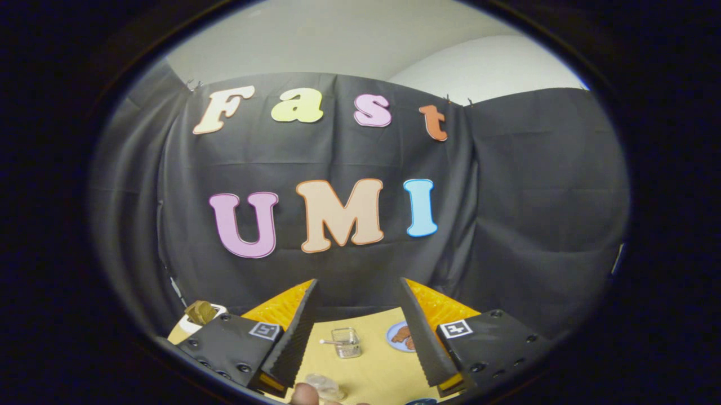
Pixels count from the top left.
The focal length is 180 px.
Q: If I drew a straight line from the spot located at x=396, y=345 to the surface at x=324, y=199, how long would it be (inches)? Format: JSON
A: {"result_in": 26.7}
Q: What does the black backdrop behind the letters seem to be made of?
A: Fabric
Q: Report the depth value at the spot located at x=396, y=345. Measure in inches. Format: JSON
A: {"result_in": 16.7}
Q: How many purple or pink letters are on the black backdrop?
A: Two
Q: Which has the lower depth value, the surface at x=324, y=199 or the surface at x=423, y=213? Format: JSON
A: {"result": "surface at x=324, y=199"}
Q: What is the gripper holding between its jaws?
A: Nothing
Q: Do you think the surface at x=446, y=116 or the surface at x=512, y=225 is closer to the camera? Format: JSON
A: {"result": "surface at x=512, y=225"}
